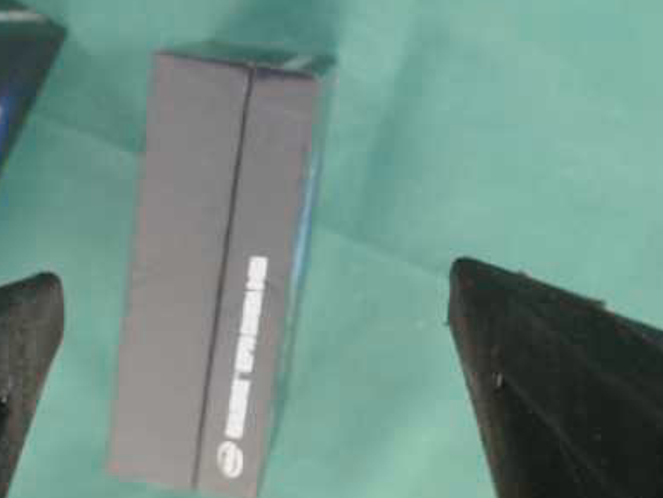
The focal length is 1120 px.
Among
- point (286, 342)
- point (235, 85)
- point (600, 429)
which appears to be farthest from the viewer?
point (286, 342)

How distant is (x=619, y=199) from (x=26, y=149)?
0.228 meters

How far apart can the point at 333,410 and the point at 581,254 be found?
114 millimetres

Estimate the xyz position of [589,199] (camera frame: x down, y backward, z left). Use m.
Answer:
(-0.019, -0.428, -0.096)

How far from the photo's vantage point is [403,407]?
0.449 m

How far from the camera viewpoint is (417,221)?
433 mm

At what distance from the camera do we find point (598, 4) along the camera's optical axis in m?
0.413

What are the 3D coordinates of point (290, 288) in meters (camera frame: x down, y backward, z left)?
(0.013, -0.358, 0.013)

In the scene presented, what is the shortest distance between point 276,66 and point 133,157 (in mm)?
113

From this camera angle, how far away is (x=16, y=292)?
14.2 cm

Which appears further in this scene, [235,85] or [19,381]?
[235,85]

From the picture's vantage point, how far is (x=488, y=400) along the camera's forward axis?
0.469ft

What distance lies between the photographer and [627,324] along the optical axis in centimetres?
12.2

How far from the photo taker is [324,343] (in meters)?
0.445

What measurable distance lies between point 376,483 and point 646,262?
137mm

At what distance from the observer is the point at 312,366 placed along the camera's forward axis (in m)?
0.448

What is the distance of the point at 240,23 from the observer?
0.420 metres

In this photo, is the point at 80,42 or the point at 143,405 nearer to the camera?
the point at 143,405

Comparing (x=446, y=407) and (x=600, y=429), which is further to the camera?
(x=446, y=407)

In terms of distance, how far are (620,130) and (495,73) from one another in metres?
0.051

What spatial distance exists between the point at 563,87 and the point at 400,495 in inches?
6.84

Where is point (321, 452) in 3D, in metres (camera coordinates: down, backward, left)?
(0.082, -0.455, 0.004)

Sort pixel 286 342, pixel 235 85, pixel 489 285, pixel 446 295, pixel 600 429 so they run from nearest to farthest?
pixel 600 429 < pixel 489 285 < pixel 235 85 < pixel 286 342 < pixel 446 295
